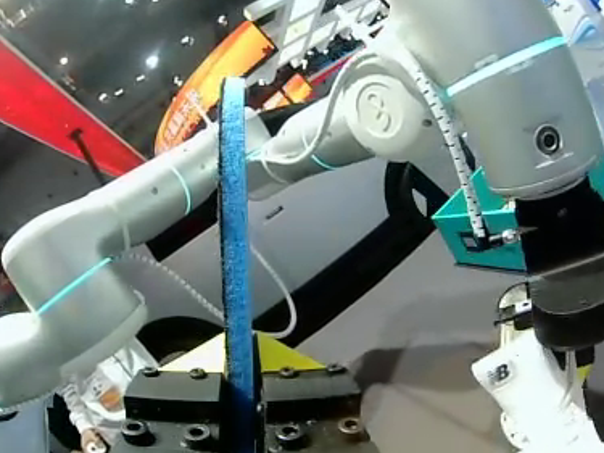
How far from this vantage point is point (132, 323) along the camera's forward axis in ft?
1.163

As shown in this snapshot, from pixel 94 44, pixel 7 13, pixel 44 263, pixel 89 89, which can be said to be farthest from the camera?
pixel 89 89

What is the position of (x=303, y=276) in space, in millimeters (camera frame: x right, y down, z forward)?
(18, 402, 2757)

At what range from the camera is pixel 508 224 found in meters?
0.547

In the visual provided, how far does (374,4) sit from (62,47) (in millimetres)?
6942

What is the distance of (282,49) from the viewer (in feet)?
22.612

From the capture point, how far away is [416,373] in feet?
1.841

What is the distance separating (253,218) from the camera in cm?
265.8

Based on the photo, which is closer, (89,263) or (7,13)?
(89,263)

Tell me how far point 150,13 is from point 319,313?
562.9cm

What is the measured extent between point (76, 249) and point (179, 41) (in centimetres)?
698.8

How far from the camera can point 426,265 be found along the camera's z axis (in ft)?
3.049

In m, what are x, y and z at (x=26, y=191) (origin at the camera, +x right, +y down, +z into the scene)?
(-5.453, -0.673, 5.198)

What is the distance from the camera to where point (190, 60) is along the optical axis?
20.946 feet

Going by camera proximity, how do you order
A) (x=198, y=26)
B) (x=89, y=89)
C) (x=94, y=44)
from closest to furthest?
1. (x=94, y=44)
2. (x=89, y=89)
3. (x=198, y=26)

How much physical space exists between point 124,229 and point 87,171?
23.243ft

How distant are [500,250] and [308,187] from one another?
2188 mm

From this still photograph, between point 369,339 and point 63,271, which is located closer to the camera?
point 63,271

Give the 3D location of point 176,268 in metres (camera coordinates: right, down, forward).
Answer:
(-0.980, 0.337, 2.555)

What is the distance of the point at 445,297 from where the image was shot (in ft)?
2.358

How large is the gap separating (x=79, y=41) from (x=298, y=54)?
15.265ft

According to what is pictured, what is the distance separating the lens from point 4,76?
11.295 feet

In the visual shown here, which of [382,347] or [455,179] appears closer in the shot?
[382,347]
